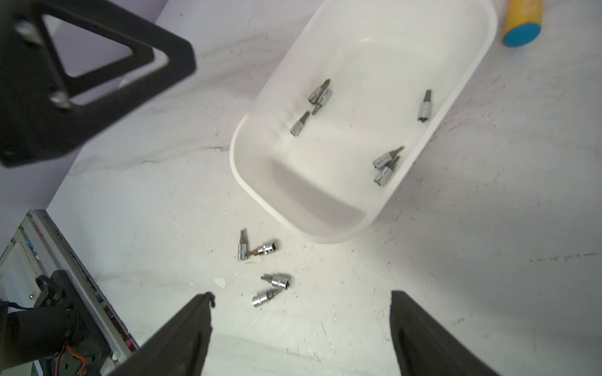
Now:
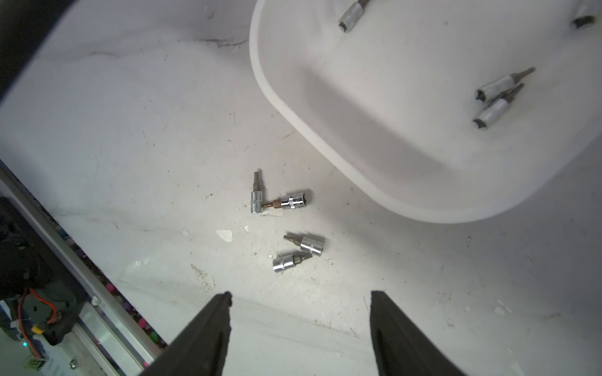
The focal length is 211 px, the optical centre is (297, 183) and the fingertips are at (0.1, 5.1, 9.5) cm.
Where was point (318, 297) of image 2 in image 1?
[288, 327]
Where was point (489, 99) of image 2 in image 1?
[379, 167]
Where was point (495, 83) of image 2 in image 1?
[380, 157]
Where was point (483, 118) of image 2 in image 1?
[377, 179]
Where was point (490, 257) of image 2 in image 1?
[405, 276]
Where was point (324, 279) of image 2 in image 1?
[291, 310]
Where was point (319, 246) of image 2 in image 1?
[285, 281]
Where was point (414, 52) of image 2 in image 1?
[335, 144]
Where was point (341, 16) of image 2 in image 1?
[290, 128]
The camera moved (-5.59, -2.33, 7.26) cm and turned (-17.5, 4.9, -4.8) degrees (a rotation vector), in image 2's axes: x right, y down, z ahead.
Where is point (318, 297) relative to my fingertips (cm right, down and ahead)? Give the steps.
Match in image 1: (288, 327)
Lens distortion: small
Corrected for the turn = (288, 327) rotated by (17.5, -4.9, 4.8) degrees = (264, 246)
Parallax in x = 264 - 318 = -54 px
Pixels from centre = 264 - 297 = -33 px
Depth = (focal length × move right - pixels from centre × move ahead) / parallax = (211 × (-5.59) - (-33) × 7.26) / (-54) = (-1179.49 - (-239.58)) / (-54) = -939.91 / (-54) = 17.4 cm
Right of the camera ≈ 1.8 cm
Down from the camera ≈ 8.8 cm
From the fingertips = (right, down, depth) - fingertips = (1.8, 8.8, 17.4) - (0.1, 5.1, 9.5) = (1.7, 3.7, 7.9) cm
Would closing now pinch that exact spot? no
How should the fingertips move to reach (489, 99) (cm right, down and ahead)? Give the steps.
Match in image 1: (379, 167)
Lens distortion: small
Corrected for the turn = (379, 167) rotated by (17.5, -4.9, 4.8) degrees = (367, 107)
Parallax in x = 367 - 489 = -122 px
Pixels from centre = 367 - 297 = 70 px
Depth = (focal length × move right - pixels from centre × move ahead) / parallax = (211 × (-5.59) - 70 × 7.26) / (-122) = (-1179.49 - 508.2) / (-122) = -1687.69 / (-122) = 13.8 cm
Right of the camera ≈ 12.6 cm
Down from the camera ≈ -5.2 cm
From the fingertips = (right, down, depth) - fingertips = (12.6, -5.2, 13.8) - (0.1, 5.1, 9.5) = (12.5, -10.3, 4.3) cm
Would closing now pinch that exact spot? no
